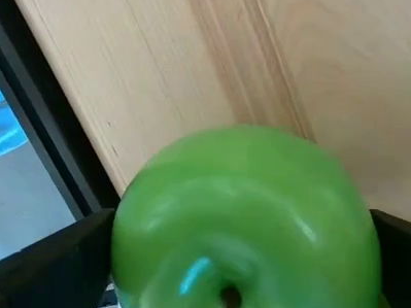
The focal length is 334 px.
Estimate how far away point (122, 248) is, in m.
0.084
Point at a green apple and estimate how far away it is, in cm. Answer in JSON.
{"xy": [239, 239], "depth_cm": 7.4}
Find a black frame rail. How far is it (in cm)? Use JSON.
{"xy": [39, 116], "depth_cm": 13.4}
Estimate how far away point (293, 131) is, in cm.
11.1
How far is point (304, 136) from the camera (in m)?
0.111
